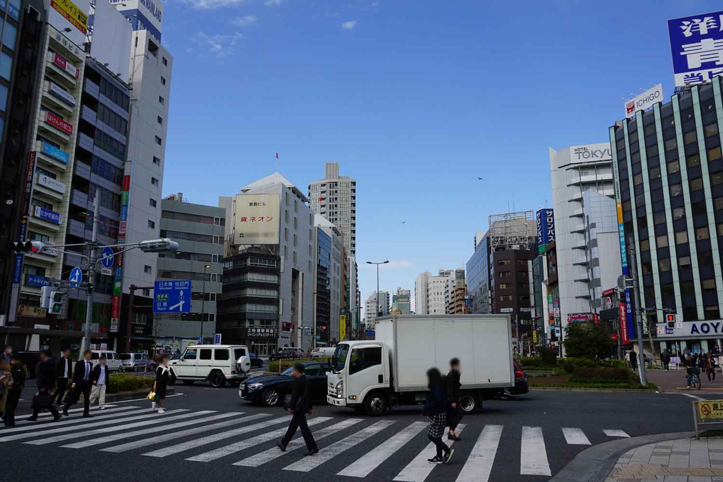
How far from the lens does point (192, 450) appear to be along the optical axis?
10461mm

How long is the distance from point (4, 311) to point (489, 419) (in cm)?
4506

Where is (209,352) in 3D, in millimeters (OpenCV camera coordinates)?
(-8369, 6141, 28516)

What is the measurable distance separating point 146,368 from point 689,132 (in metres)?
67.7

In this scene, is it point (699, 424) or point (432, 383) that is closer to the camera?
point (432, 383)

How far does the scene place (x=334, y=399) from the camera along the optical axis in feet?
53.1

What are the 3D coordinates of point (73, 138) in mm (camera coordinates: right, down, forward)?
(-29946, -10668, 53969)

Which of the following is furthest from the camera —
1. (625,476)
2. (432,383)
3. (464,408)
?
(464,408)

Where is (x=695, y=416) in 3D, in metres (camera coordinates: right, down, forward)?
(7.50, 3.93, 11.63)

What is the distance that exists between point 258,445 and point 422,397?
6.75 metres

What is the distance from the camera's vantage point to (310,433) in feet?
33.1

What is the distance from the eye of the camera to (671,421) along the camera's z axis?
15445mm

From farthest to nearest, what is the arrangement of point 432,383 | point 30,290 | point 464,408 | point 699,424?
point 30,290
point 464,408
point 699,424
point 432,383

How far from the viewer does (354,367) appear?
16.1 meters

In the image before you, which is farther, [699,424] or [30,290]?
[30,290]

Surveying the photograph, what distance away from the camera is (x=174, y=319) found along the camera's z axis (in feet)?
255

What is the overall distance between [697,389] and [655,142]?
2028 inches

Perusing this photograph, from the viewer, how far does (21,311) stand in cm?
4684

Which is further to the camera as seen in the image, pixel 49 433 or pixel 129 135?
pixel 129 135

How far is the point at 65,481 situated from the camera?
7.86 m

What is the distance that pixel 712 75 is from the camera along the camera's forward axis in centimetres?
6406

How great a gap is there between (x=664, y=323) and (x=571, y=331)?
71.4ft

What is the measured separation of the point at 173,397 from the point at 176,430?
9556 millimetres
